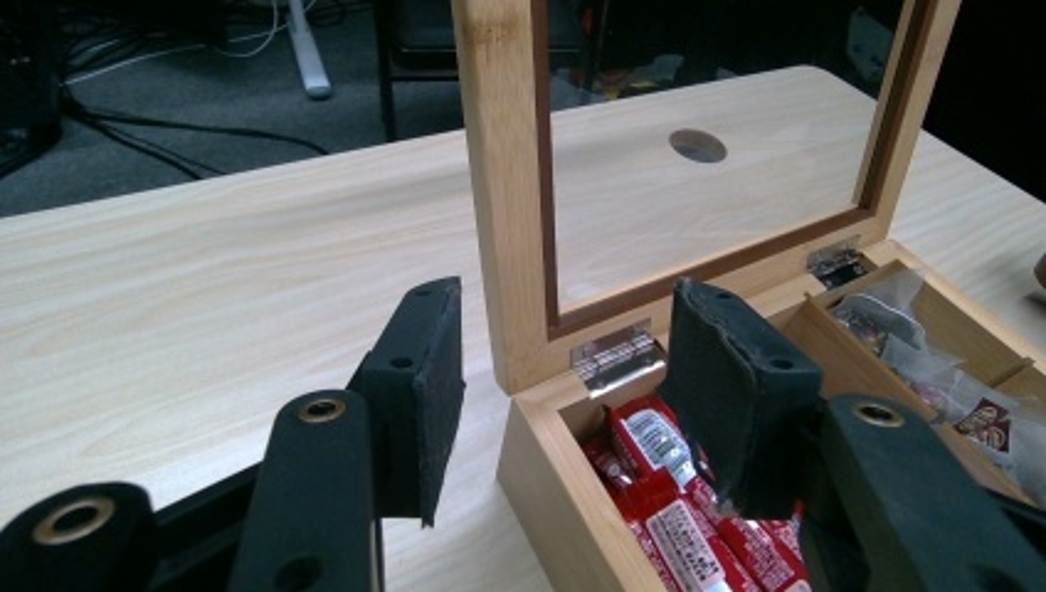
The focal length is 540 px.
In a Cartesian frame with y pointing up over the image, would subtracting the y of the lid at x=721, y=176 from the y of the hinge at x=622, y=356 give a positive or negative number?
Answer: negative
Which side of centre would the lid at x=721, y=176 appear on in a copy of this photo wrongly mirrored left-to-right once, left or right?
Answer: left
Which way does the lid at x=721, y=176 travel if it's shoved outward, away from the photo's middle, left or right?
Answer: right
